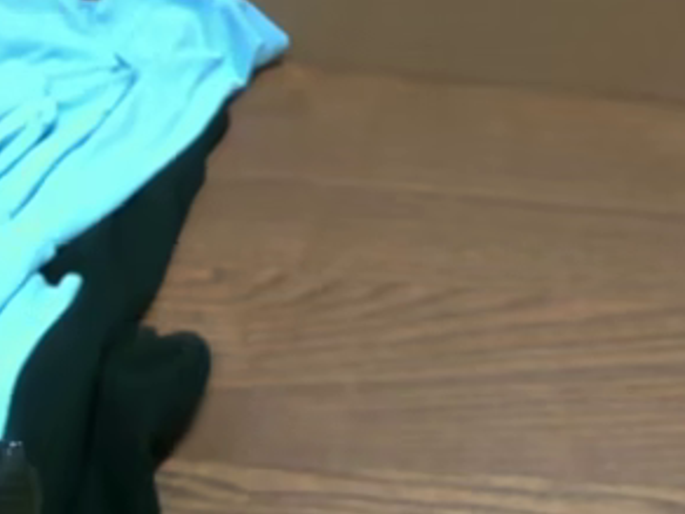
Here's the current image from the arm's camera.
| pixel [665, 397] distance from lens | 36.8cm. |
| pixel [99, 235] camera distance | 40.6cm. |
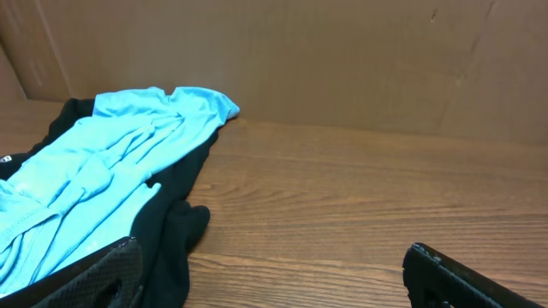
| pixel [337, 282] distance from lens | 28.0cm. |
| pixel [513, 88] camera distance | 57.3cm. |
